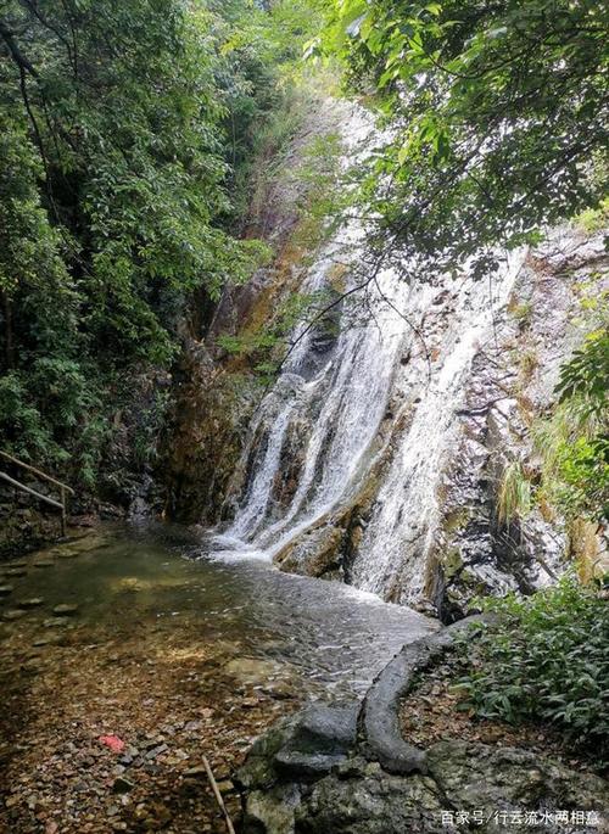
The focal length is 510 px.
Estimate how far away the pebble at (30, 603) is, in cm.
597.7
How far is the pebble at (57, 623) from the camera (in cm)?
544.5
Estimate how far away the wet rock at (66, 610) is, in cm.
578.1
